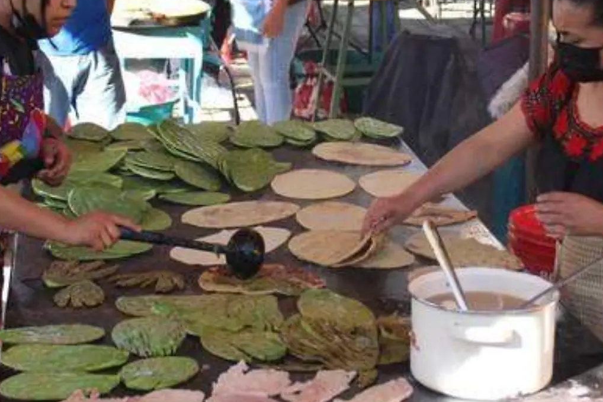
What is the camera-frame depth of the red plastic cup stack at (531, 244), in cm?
333.8
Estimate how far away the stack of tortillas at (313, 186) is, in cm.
334.2
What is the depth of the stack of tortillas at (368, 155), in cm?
361.7
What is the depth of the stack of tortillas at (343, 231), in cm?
282.4
